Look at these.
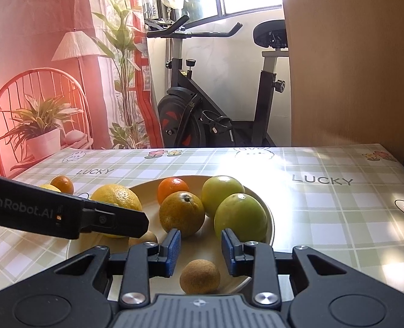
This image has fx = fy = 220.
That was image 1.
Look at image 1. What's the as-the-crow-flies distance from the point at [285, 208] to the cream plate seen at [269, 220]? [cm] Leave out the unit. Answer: 6.6
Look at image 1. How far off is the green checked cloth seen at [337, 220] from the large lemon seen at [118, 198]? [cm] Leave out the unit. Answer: 22.4
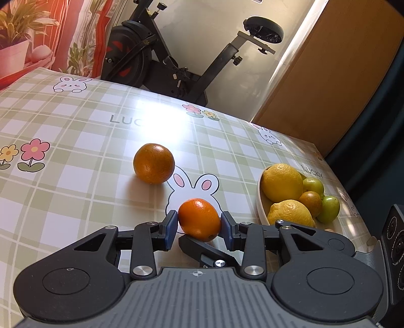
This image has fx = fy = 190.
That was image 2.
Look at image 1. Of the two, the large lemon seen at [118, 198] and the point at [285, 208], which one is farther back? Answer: point at [285, 208]
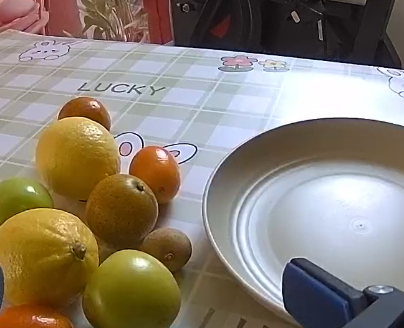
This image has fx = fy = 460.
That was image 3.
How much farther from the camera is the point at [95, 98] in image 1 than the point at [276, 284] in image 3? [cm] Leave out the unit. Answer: 60.1
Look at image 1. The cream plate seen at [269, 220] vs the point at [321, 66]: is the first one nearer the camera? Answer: Yes
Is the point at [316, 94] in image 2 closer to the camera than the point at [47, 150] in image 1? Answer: Yes
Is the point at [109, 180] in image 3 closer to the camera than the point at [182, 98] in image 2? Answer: Yes
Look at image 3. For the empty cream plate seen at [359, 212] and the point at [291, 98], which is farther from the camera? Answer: point at [291, 98]
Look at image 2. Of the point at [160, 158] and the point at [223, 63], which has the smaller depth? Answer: point at [160, 158]
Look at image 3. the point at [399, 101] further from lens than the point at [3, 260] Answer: Yes
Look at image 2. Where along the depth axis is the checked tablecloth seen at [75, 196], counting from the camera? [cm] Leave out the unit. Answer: 15.3
